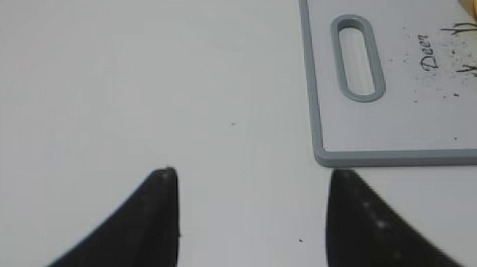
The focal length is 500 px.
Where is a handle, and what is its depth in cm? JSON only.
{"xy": [343, 22], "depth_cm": 49.8}
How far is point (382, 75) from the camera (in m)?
0.446
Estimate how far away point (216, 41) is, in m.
0.497
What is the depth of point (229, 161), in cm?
40.4
